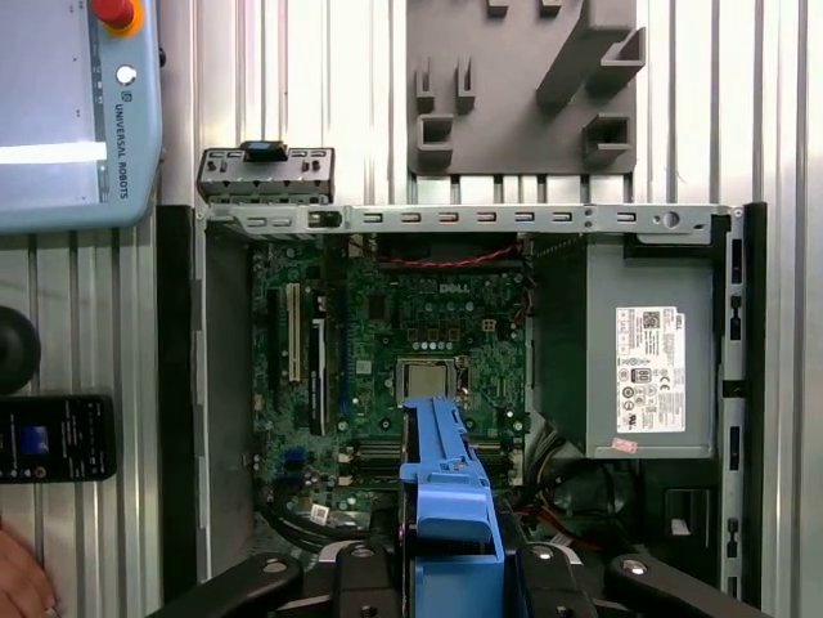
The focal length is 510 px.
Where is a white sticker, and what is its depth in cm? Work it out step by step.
Pixel: (650, 331)
Endpoints: (650, 307), (650, 431)
Size in pixels = 431 − 307 = 124 px
Actual size ≈ 7.7 cm
Distance from the camera = focal length × actual size ÷ size in pixels = 510 × 7.7 ÷ 124 = 31.7 cm
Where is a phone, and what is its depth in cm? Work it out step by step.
Pixel: (55, 438)
Endpoints: (58, 395), (58, 482)
Size in pixels = 482 − 395 = 87 px
Actual size ≈ 8.0 cm
Distance from the camera = focal length × actual size ÷ size in pixels = 510 × 8.0 ÷ 87 = 46.9 cm
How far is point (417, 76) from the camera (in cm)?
43.6
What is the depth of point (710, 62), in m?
0.463
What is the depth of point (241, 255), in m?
0.427
